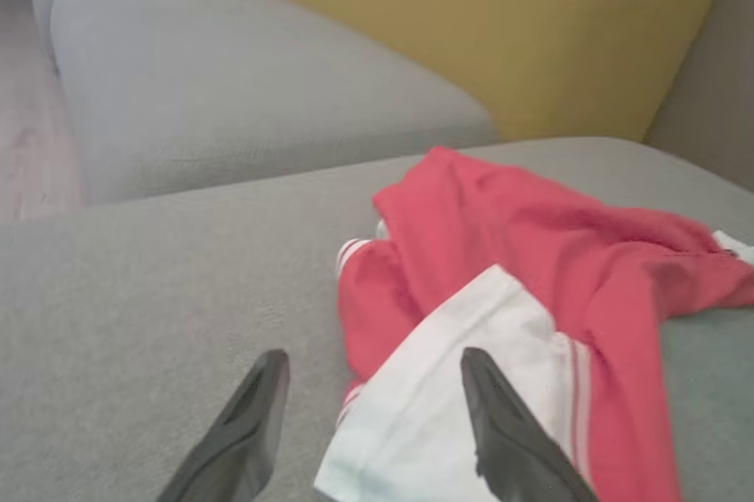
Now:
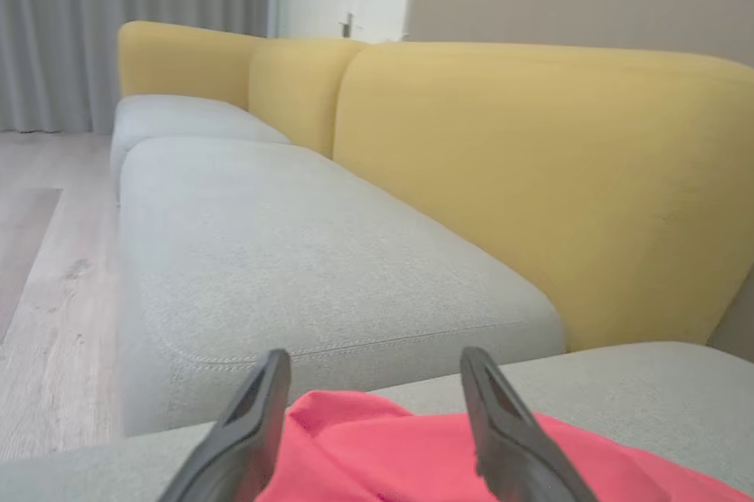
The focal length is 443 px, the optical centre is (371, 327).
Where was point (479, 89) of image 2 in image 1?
out of view
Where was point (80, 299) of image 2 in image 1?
[35, 165]
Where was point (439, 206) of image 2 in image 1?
[386, 34]
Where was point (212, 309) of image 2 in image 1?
[170, 118]
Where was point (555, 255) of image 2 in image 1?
[493, 69]
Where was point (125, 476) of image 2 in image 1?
[122, 208]
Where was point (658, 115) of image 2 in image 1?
out of view
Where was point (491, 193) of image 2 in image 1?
[435, 10]
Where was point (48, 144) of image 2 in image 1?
out of view
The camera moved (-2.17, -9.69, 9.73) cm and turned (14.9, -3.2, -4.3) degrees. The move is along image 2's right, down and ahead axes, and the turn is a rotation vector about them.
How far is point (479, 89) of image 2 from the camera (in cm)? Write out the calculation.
Same point in image 1: out of view, so can't triangulate
Depth by eye ≈ 82.1 cm
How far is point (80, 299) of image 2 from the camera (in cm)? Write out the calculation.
Same point in image 1: (35, 165)
Lens distortion: too large to triangulate
Depth by eye ≈ 107.5 cm
